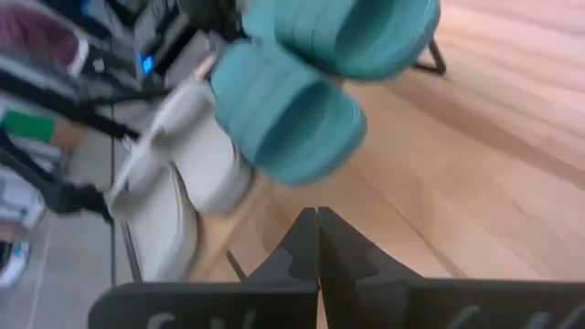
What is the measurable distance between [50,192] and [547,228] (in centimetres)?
97.2

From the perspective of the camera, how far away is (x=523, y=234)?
267 millimetres

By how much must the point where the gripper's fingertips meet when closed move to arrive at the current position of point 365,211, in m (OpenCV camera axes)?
(0.084, 0.039, 0.266)

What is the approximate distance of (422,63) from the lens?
1.329 feet

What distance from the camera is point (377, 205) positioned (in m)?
0.367

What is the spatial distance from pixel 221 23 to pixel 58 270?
13.171 ft

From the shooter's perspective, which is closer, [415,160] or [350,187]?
[415,160]

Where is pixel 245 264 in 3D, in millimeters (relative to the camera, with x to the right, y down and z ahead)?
(-73, 158, 478)

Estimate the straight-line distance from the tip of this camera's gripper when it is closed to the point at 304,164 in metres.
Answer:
0.133

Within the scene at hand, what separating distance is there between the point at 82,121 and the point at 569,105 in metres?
0.845

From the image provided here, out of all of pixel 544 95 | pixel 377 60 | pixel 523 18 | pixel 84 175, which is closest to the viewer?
pixel 377 60

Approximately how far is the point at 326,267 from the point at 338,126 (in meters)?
0.161

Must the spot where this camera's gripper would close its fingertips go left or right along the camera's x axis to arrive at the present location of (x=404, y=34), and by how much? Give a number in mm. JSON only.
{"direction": "right", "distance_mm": 75}

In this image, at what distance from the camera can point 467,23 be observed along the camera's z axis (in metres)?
0.385

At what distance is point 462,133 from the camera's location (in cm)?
33.5

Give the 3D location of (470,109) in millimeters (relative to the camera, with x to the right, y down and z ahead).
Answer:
(209, -66, 340)

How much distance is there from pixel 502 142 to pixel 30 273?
5470mm

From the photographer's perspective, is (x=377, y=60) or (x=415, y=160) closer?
(x=377, y=60)

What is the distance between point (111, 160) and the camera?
377.2cm

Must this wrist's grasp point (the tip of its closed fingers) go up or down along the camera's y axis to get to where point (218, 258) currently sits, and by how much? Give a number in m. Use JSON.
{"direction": "down", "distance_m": 0.078}

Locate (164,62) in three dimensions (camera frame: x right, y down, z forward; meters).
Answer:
(-0.428, -0.355, 1.005)

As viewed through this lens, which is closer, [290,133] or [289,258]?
[289,258]

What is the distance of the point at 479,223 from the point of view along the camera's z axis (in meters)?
0.291

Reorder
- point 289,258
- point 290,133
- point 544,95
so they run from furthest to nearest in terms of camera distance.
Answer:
point 544,95, point 290,133, point 289,258

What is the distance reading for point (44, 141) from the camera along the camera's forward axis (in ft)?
14.793

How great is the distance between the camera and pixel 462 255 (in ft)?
0.952

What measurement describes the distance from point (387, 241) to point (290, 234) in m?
0.292
